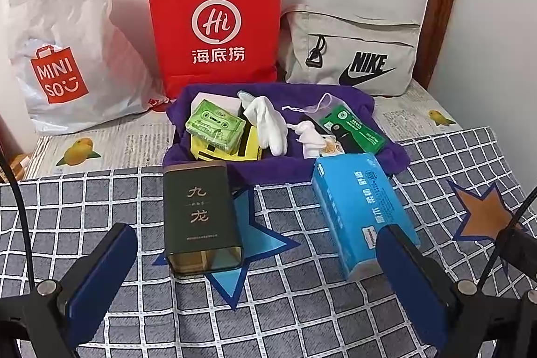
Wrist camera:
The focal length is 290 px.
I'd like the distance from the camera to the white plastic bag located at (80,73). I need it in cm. Maybe 37.9 cm.
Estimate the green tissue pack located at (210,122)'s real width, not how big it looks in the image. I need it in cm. I'd put it at 5.3 cm.
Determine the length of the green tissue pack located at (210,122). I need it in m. It measures roughly 0.079 m.
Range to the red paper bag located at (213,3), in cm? Close to 44.1 cm.
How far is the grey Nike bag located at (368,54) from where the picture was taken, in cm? 54.0 cm from the camera.
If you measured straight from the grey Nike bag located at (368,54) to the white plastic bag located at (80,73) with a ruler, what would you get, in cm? Somewhere around 53.7 cm.
